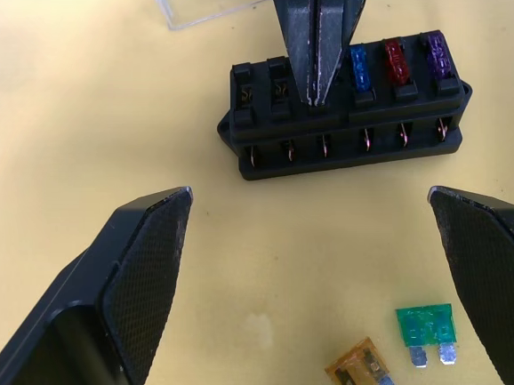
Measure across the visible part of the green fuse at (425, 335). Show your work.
Actual size ~ 1.7 cm
Endpoints: (403, 338), (455, 333)
Apparent size = sqrt((455 - 403)**2 + (338 - 333)**2) = 52 px
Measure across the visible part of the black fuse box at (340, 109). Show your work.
Actual size ~ 11.5 cm
Endpoints: (217, 130), (470, 87)
Apparent size = sqrt((470 - 217)**2 + (130 - 87)**2) = 257 px
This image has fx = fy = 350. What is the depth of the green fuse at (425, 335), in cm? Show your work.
Depth = focal length * actual size / apparent size = 350 * 1.7 / 52 = 11.4 cm
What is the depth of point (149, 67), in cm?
20.2
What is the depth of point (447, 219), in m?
0.092
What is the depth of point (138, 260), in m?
0.067
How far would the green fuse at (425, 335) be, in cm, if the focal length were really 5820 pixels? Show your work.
Depth = focal length * actual size / apparent size = 5820 * 1.7 / 52 = 190.3 cm
